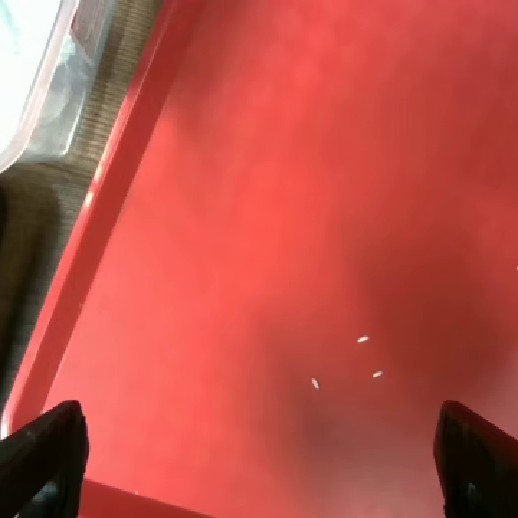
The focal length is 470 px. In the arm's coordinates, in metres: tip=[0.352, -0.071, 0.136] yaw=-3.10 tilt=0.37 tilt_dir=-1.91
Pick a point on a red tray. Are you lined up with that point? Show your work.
Red tray: at (377, 150)
Going straight down, the gripper lands at: (223, 293)
Offset right in the image ≈ 0.078 m
Offset up in the image ≈ 0.073 m
Image right, in the arm's axes = (cos(yaw), sin(yaw)) = (cos(-3.10), sin(-3.10)) = (-0.999, -0.042)
Image up, in the arm's axes = (-sin(yaw), cos(yaw)) = (0.042, -0.999)
Move = offset right × image right + offset up × image up = 0.078 × (-0.999, -0.042) + 0.073 × (0.042, -0.999) = (-0.075, -0.076) m
Target = tip + move = (0.352, -0.071) + (-0.075, -0.076) = (0.277, -0.147) m
Length of the move = √((-0.075)² + (-0.076)²) = 0.107 m
Lined up (within 0.02 m)? 0.107 ≥ 0.02, so no
